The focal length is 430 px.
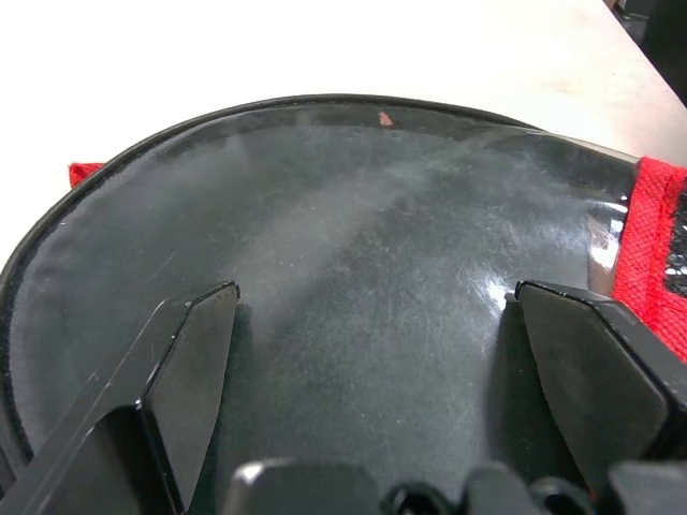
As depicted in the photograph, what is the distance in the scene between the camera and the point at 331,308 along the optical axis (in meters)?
0.108

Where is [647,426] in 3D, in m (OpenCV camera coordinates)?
(0.044, 0.024, 0.060)

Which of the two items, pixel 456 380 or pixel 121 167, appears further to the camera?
pixel 121 167

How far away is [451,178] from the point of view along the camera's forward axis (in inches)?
5.61

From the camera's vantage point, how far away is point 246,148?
6.06 inches

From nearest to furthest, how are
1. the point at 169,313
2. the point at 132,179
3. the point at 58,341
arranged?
the point at 169,313
the point at 58,341
the point at 132,179

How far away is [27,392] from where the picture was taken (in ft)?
0.296

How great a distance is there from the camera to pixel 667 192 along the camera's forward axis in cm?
12.2

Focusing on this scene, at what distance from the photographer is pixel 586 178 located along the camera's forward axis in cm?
13.4

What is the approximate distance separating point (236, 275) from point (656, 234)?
116 millimetres

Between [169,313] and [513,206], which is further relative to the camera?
[513,206]

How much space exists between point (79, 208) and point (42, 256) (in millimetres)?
20

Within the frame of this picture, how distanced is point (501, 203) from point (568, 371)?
0.066 m

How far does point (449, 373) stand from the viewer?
0.098m

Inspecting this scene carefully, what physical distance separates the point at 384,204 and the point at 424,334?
48 mm

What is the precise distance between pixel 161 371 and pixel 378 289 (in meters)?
0.063

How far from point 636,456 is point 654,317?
0.053 m

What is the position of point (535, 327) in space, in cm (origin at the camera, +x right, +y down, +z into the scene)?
(4.4, 1.6, 9.7)

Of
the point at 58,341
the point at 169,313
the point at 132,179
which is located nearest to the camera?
the point at 169,313

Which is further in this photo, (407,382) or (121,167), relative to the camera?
(121,167)

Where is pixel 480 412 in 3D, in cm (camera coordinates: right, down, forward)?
(3.0, 3.3, 9.2)

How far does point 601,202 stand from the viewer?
12.9 centimetres

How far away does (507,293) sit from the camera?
0.112m
